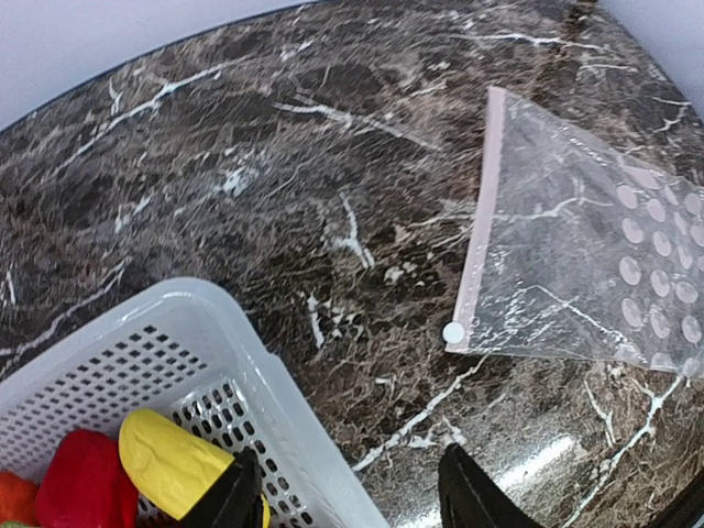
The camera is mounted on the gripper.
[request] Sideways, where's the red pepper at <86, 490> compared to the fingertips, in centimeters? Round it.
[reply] left by 17
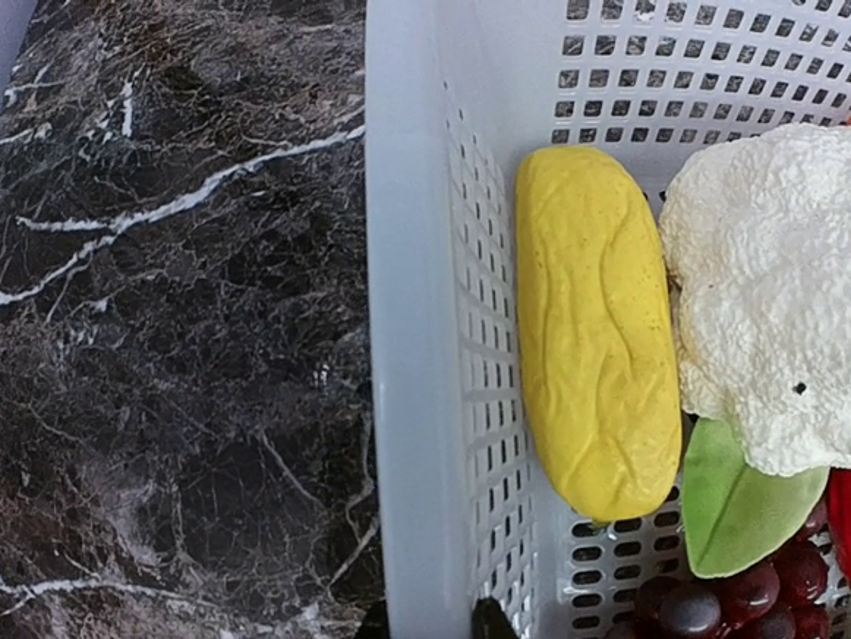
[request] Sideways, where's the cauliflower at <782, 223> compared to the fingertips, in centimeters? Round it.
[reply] right by 9
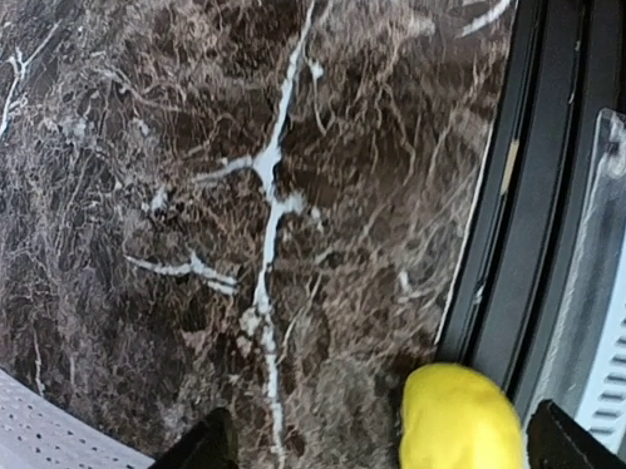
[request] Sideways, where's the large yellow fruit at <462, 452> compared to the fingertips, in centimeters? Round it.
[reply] right by 3
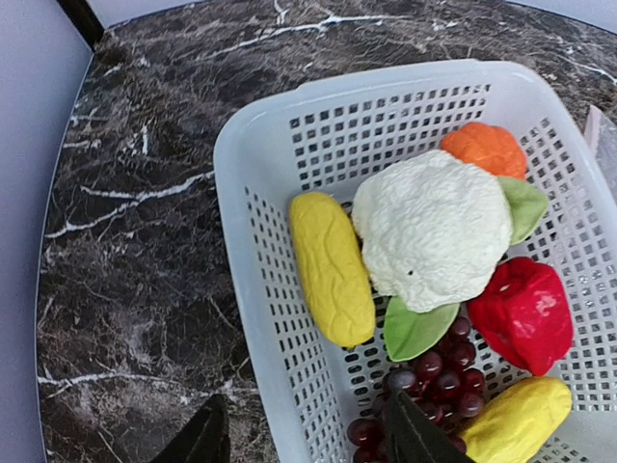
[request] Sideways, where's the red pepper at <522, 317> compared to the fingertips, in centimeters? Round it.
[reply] right by 15
